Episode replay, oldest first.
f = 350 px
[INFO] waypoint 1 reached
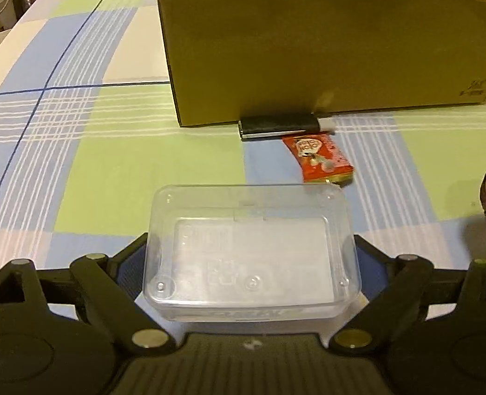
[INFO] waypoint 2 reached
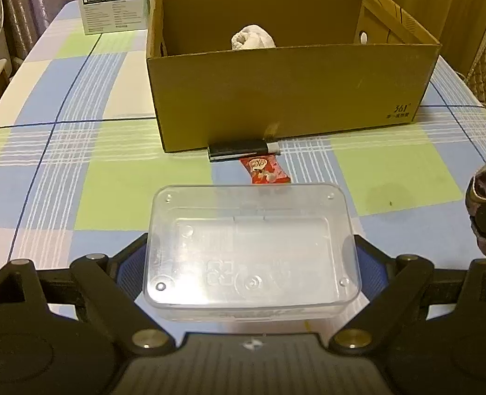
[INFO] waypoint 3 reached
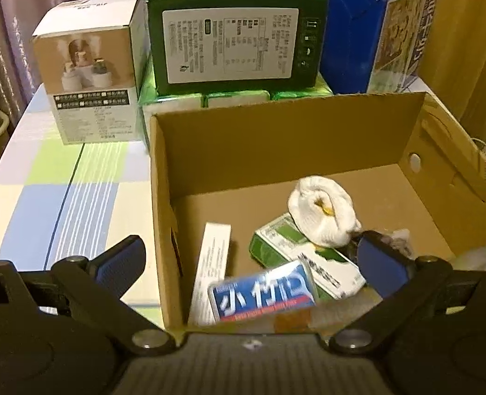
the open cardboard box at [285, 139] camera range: 38.5 centimeters
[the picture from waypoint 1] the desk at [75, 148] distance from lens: 27.9 centimeters
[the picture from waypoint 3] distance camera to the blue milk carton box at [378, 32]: 38.6 centimeters
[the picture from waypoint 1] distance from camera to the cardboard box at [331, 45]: 23.3 centimeters
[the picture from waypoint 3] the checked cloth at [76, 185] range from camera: 42.8 centimeters
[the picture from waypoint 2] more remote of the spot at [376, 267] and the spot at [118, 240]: The spot at [118, 240]
